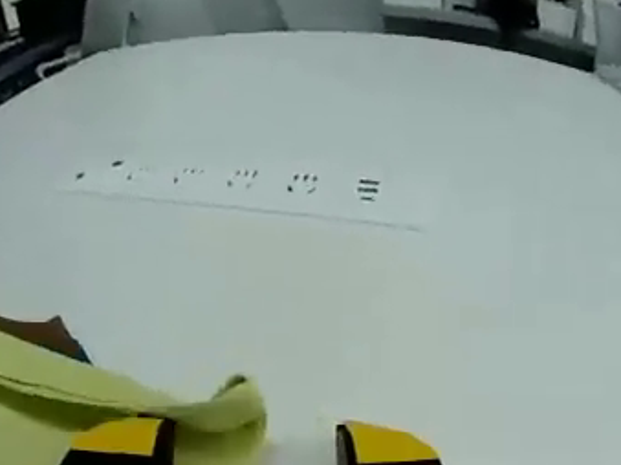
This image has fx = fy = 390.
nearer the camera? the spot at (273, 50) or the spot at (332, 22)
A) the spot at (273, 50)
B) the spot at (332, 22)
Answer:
A) the spot at (273, 50)
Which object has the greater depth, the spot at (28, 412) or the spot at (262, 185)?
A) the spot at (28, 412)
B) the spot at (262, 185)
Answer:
B) the spot at (262, 185)
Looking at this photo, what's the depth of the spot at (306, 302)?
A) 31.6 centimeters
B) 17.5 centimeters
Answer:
B) 17.5 centimeters
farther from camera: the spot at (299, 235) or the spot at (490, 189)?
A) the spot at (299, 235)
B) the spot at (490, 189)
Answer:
B) the spot at (490, 189)
